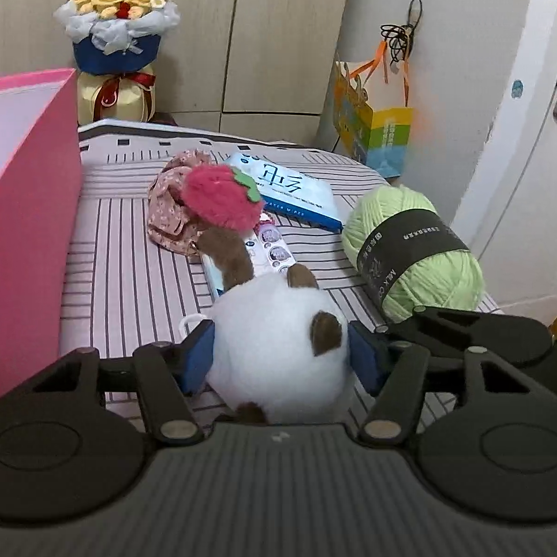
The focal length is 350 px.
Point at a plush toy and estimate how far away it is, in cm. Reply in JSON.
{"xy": [280, 367], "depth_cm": 12.8}
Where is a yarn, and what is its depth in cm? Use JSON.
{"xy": [449, 280], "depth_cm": 20.3}
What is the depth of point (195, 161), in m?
0.301
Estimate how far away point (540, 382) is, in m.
0.104
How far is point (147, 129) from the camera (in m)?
0.450
